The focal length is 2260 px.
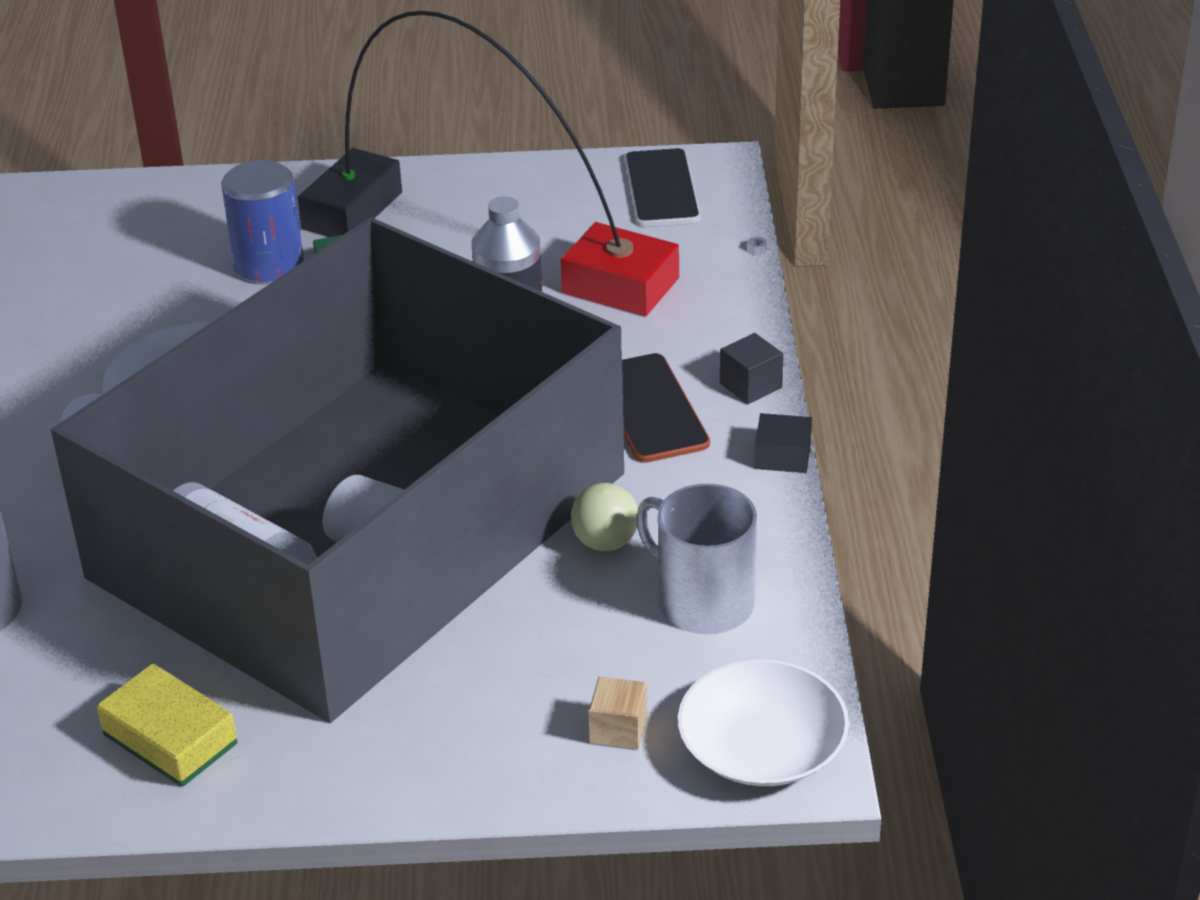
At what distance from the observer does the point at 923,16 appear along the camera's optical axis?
4.232 m

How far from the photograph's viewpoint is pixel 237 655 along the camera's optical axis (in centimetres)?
191.2

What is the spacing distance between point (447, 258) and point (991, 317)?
703mm

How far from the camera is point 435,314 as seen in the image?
215.9 centimetres

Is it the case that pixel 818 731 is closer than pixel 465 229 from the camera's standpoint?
Yes

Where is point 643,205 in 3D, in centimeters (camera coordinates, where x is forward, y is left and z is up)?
(245.0, -4.7, 26.4)

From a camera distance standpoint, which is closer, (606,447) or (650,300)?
(606,447)

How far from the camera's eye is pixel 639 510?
6.455 feet

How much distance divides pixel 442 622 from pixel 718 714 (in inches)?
10.26

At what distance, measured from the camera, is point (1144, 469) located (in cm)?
187.4

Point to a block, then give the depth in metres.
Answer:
(618, 712), 1.818 metres

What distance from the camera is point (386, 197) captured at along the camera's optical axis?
8.087 ft

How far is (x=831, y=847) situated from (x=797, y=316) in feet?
3.843

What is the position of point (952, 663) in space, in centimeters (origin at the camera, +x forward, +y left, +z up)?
(286.5, -44.6, -27.0)

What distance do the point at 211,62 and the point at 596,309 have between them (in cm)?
245.8

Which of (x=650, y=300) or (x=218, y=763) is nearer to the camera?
(x=218, y=763)

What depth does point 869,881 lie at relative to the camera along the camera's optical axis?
2.885 m

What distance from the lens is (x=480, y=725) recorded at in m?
1.866
